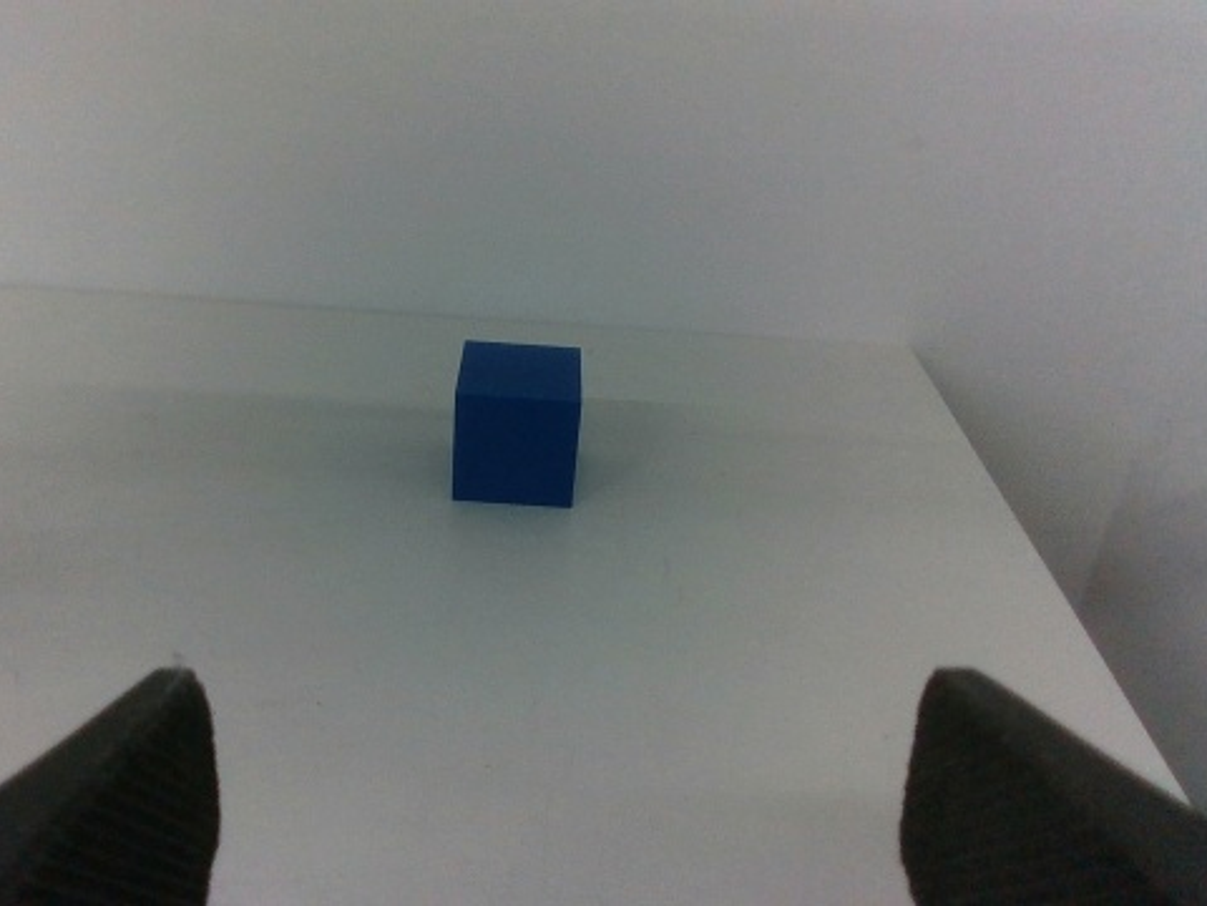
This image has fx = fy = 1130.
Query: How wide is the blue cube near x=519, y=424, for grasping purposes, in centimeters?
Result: around 5.0 centimeters
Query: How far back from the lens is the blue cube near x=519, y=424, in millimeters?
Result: around 456 millimeters
